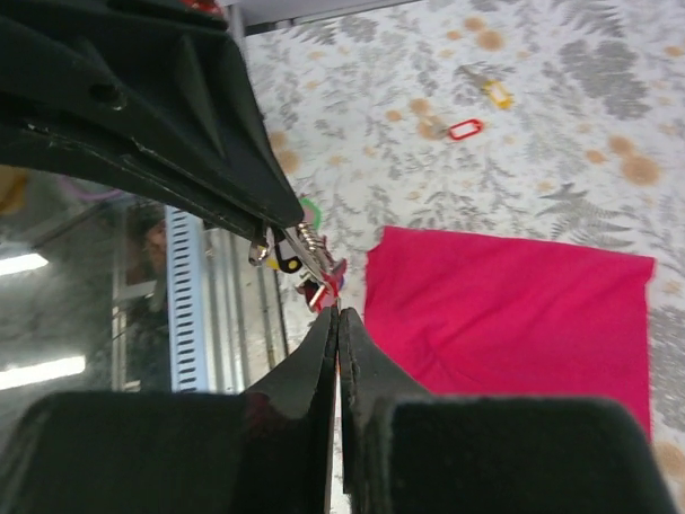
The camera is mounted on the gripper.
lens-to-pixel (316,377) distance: 8.7 cm
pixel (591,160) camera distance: 55.8 cm
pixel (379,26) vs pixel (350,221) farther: pixel (379,26)
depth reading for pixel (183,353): 50.4 cm
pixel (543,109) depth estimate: 59.3 cm
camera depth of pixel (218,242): 55.5 cm
